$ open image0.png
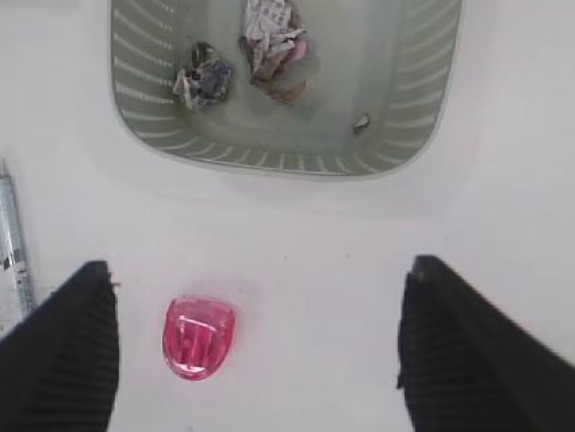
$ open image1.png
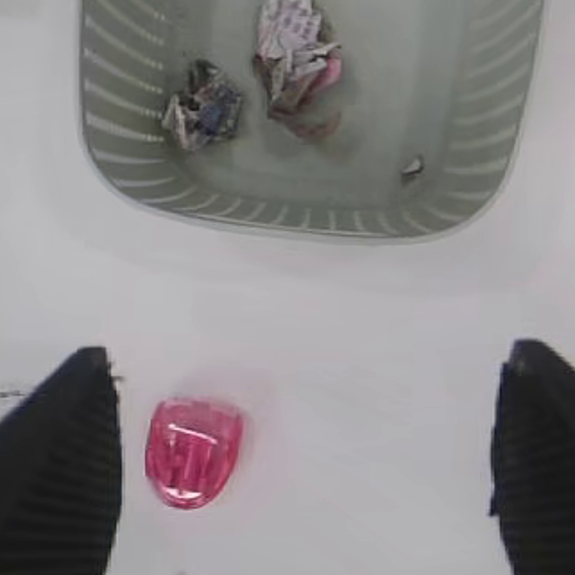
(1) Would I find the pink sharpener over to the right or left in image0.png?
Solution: Left
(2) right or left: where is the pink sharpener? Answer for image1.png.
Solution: Left
